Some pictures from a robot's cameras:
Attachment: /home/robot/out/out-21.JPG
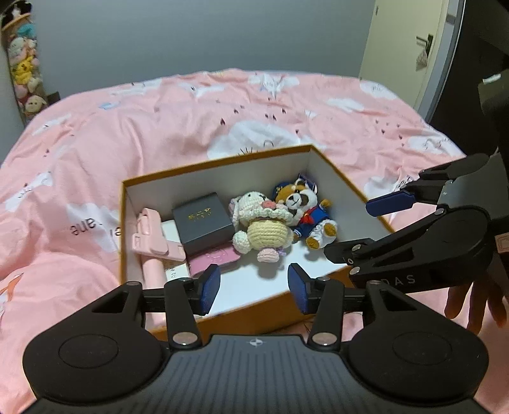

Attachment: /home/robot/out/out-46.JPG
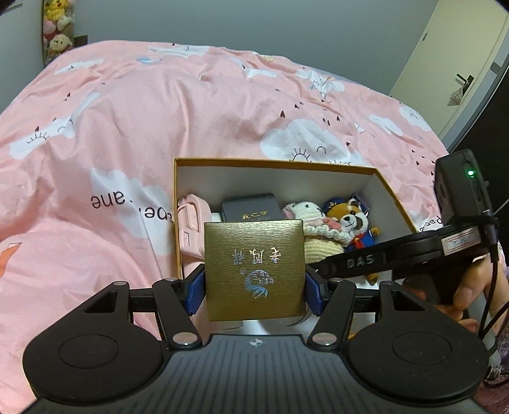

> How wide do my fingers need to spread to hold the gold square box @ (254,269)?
About 53 mm.
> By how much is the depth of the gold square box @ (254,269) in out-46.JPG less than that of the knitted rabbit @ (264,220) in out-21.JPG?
183 mm.
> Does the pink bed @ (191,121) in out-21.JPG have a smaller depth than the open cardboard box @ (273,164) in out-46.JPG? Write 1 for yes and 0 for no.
0
